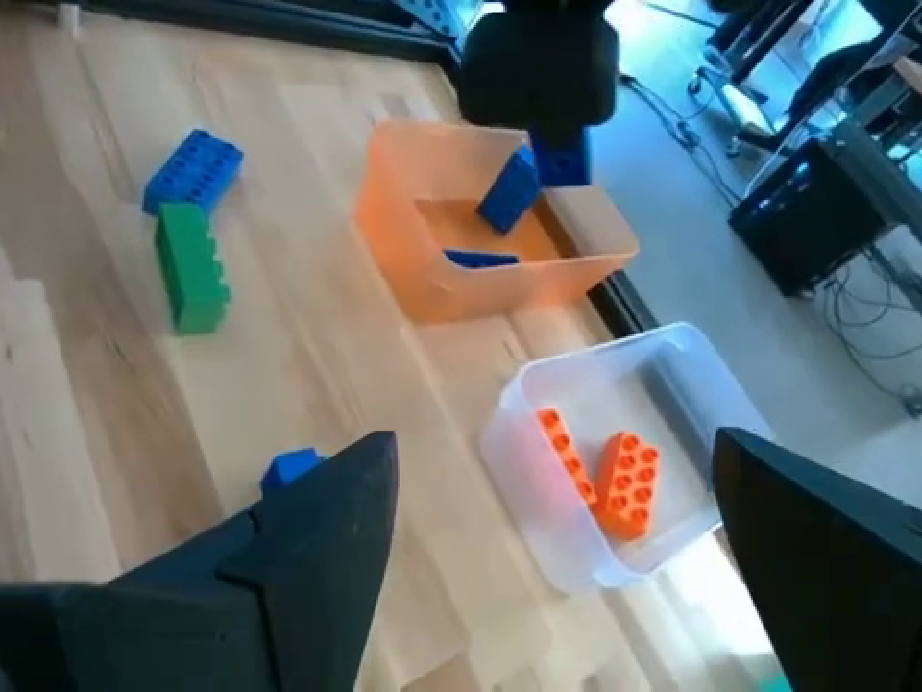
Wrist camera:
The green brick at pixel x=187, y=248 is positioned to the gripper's left.
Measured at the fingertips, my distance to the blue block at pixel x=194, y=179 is 33 centimeters.
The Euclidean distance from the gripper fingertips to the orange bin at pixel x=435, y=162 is 38 centimeters.
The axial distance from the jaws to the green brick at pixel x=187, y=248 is 22 centimeters.
